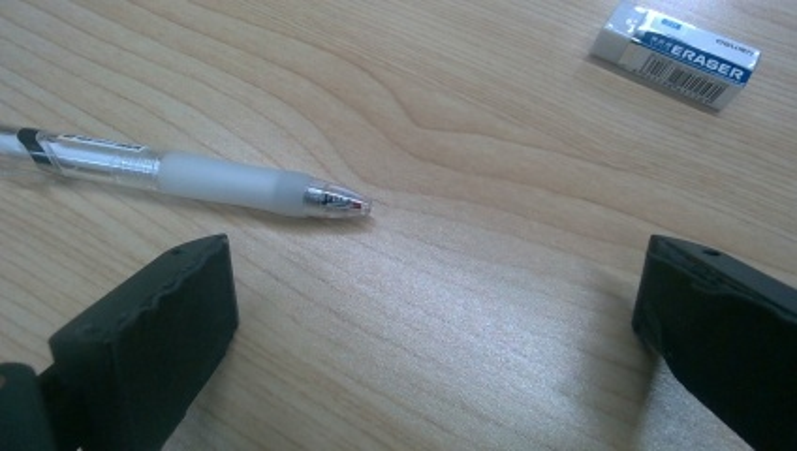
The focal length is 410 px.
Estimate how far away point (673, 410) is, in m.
0.089
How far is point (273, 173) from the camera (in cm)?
10.4
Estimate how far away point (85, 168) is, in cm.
10.8
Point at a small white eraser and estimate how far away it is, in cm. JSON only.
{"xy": [681, 57], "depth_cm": 12.0}
